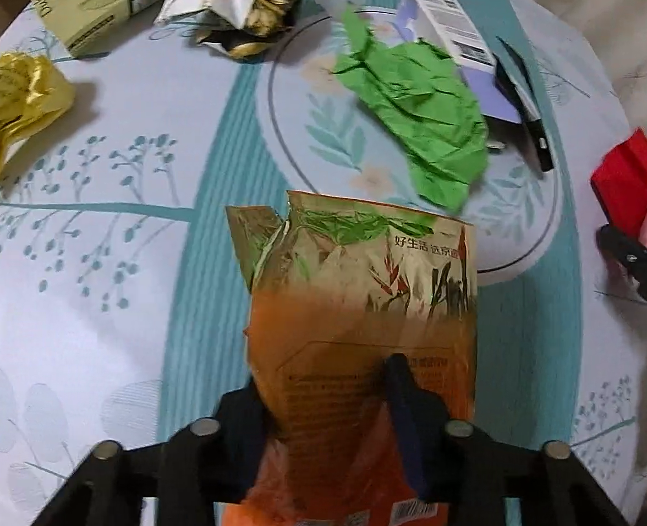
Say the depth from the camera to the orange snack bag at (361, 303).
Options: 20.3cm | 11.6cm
11.6cm
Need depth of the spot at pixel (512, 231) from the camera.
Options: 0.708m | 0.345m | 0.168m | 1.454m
0.168m
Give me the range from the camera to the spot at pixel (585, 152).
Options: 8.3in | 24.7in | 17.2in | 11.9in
8.3in
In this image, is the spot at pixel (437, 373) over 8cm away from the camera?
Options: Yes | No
Yes
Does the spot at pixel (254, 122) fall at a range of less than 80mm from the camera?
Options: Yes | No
No
